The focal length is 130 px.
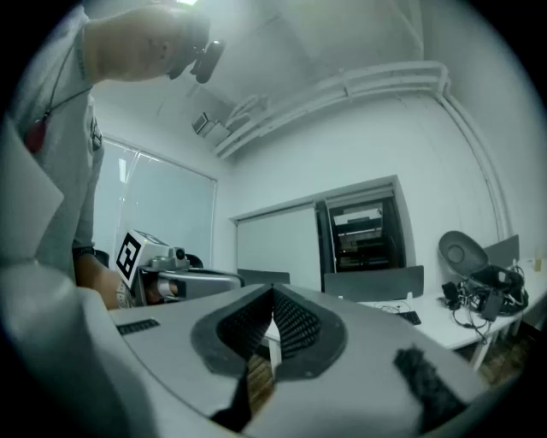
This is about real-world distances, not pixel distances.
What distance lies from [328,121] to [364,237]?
1.454m

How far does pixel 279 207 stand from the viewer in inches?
62.34

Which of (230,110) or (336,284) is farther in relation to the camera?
(230,110)

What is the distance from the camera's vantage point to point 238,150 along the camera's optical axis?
7.354 ft

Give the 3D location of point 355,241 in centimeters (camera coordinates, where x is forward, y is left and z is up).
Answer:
(126.8, -88.1, -25.2)

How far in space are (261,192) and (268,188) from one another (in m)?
0.127

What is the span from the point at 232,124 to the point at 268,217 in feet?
5.272

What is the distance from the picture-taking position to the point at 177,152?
140.7 cm

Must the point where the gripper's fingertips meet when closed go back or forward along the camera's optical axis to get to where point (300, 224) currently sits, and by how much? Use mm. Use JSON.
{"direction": "forward", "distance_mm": 1357}

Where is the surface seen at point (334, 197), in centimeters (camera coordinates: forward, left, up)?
(131.0, -63.8, 23.2)

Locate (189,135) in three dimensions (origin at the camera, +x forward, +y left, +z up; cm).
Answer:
(154.7, 131.4, 126.7)

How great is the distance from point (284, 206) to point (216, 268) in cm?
125.3

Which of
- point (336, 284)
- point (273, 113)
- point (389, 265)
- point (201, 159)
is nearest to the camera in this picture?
point (336, 284)

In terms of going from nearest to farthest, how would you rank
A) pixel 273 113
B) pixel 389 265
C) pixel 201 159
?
1. pixel 389 265
2. pixel 273 113
3. pixel 201 159

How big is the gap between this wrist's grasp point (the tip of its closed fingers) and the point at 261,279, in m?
1.438

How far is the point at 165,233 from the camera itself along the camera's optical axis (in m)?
1.235

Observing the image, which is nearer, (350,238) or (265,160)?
(350,238)

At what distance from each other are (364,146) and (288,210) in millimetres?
1104

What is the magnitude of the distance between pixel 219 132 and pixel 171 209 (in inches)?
53.31

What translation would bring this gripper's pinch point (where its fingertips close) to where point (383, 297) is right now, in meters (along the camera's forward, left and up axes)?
(0.622, -0.840, -0.555)

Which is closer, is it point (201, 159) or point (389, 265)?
point (389, 265)

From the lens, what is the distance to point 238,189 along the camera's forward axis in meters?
1.968

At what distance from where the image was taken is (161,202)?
4.050ft

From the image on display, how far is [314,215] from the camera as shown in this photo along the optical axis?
1391 mm

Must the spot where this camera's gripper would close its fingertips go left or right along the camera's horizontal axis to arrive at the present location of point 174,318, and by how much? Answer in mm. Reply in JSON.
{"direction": "left", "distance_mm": 45}

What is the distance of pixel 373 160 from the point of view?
0.992 meters

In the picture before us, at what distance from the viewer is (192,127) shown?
62.69 inches
